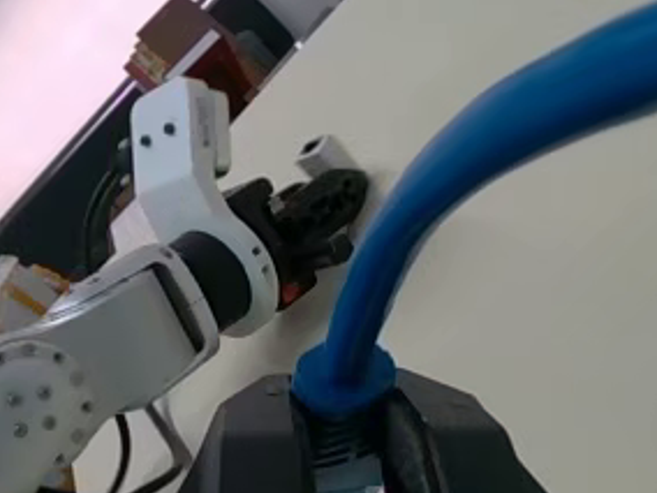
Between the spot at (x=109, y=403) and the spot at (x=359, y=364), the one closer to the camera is the spot at (x=359, y=364).
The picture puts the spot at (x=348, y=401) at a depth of 89 millimeters.
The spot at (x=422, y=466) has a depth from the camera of 76 millimeters.
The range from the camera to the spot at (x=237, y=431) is 79 millimeters.
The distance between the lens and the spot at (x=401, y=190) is 72 millimeters.
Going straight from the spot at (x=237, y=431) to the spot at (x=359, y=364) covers 15 millimeters.
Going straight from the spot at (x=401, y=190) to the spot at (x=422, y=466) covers 23 millimeters.
